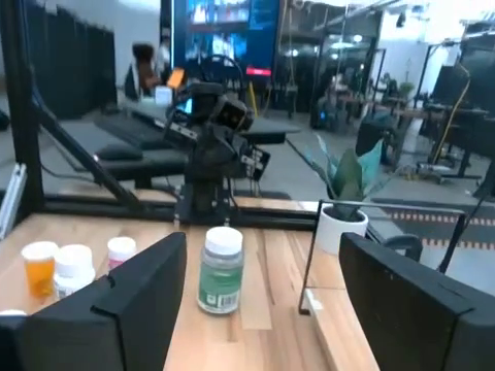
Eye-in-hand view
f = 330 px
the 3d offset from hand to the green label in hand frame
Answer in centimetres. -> 3.4 to the left, then 21.8 down, then 27.8 forward
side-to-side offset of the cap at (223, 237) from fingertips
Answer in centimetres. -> 2.9 to the left
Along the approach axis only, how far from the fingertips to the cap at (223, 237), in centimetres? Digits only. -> 30.3
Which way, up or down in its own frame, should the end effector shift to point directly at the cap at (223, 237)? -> down
